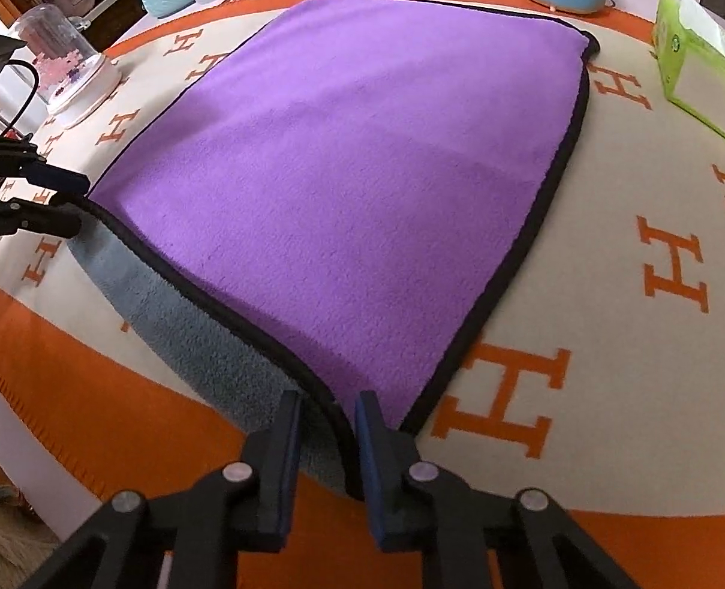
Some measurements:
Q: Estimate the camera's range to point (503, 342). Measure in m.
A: 0.139 m, roughly.
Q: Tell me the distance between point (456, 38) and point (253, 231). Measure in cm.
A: They're about 20.2 cm apart.
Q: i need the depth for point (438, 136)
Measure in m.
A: The depth is 0.178 m.
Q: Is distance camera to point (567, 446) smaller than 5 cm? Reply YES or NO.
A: NO
